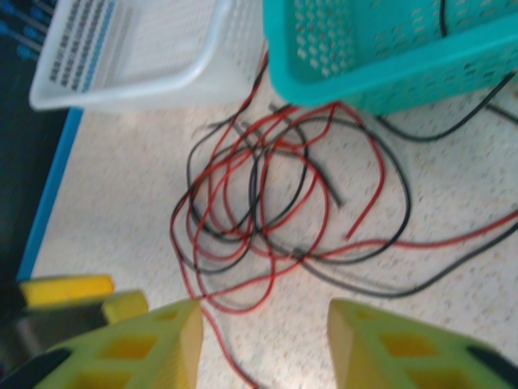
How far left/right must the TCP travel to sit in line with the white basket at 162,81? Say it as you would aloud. eighty-four millimetres to the left
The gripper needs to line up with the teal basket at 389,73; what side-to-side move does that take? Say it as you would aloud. sixty-three millimetres to the right
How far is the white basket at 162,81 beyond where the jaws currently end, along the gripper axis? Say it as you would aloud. two hundred nine millimetres
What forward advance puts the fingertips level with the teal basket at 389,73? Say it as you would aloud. one hundred one millimetres
